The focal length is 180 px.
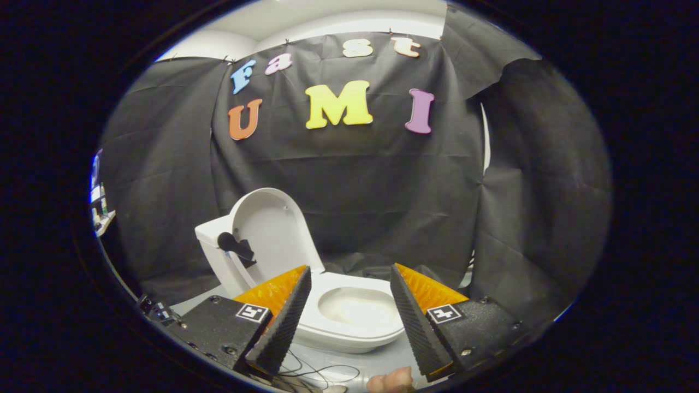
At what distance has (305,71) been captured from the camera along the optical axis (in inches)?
27.73

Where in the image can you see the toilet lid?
(273,232)

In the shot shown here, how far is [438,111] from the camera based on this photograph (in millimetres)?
677

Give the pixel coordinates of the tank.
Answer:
[210, 234]

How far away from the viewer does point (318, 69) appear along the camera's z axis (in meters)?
0.696

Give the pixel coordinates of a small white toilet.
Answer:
[355,322]
